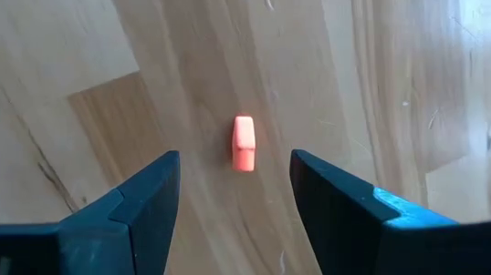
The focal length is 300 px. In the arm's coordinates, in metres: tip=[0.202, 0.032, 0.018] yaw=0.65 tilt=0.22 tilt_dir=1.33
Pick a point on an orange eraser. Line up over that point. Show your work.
Orange eraser: pixel (245, 138)
Going straight down, the gripper lands at: (221, 136)
Error right in the image: about 0.010 m
Error up in the image: about 0.000 m
Image right, in the arm's axes = (cos(yaw), sin(yaw)) = (cos(0.65), sin(0.65)) = (0.796, 0.605)
Image up, in the arm's axes = (-sin(yaw), cos(yaw)) = (-0.605, 0.796)
Move = error right * image right + error up * image up = 0.010 * (0.796, 0.605) + 0.000 * (-0.605, 0.796) = (0.008, 0.006) m
New position = tip + move = (0.202, 0.032) + (0.008, 0.006) = (0.210, 0.038) m
Distance to move = sqrt(0.008^2 + 0.006^2) = 0.010 m
Already lined up (within 0.02 m)? 0.010 < 0.02, so yes
